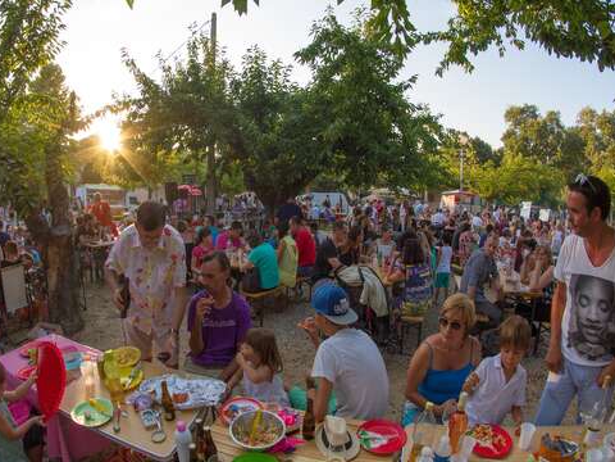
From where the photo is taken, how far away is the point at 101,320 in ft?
27.6

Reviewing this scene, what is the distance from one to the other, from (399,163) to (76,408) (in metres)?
10.8

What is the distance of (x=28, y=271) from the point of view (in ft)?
26.1

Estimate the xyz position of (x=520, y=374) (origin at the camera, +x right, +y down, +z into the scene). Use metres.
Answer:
(1.49, 1.00, 3.35)

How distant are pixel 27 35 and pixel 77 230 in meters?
5.66

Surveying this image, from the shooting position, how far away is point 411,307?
6.99m

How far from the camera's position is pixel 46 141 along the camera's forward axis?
6492 millimetres

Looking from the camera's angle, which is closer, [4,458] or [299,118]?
[4,458]

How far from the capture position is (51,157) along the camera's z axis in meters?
6.58

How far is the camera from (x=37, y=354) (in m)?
3.75

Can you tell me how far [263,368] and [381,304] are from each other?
10.9 feet

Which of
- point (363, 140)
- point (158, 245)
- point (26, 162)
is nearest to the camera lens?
point (158, 245)

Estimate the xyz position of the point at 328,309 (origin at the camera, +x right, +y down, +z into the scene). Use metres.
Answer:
(0.14, 0.51, 3.08)

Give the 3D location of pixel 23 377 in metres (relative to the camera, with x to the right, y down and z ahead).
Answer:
(-2.30, 1.19, 3.76)

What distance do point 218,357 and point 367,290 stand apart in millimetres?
2846

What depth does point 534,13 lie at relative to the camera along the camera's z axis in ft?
15.1

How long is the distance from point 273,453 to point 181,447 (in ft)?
1.69

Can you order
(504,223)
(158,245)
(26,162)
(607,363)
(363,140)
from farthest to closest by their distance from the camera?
(504,223) → (363,140) → (26,162) → (158,245) → (607,363)

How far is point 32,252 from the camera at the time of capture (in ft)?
29.1

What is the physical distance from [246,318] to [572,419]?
3.77 m

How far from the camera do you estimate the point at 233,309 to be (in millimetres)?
4109

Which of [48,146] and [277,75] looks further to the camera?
[277,75]
